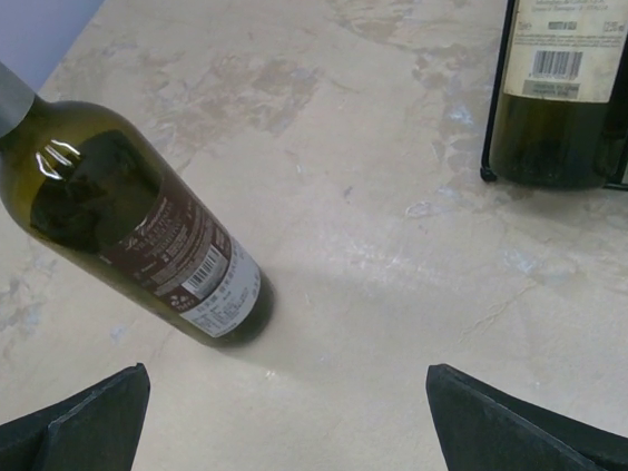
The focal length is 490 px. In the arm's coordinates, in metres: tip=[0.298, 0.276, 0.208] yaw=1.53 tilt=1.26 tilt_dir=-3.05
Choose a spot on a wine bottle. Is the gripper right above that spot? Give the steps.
Wine bottle: pixel (582, 33)
Spot straight below the gripper: (402, 445)
Error right in the image ≈ 0.137 m
Error up in the image ≈ 0.180 m
Image right, in the arm's axes = (cos(yaw), sin(yaw)) = (cos(1.53), sin(1.53)) = (0.041, 0.999)
Image up, in the arm's axes = (-sin(yaw), cos(yaw)) = (-0.999, 0.041)
Move = error right × image right + error up × image up = 0.137 × (0.041, 0.999) + 0.180 × (-0.999, 0.041) = (-0.174, 0.144) m
Goal = tip + move = (0.298, 0.276) + (-0.174, 0.144) = (0.124, 0.420) m
Distance to move = √((-0.174)² + 0.144²) = 0.226 m
Lined up (within 0.02 m)? 0.226 ≥ 0.02, so no
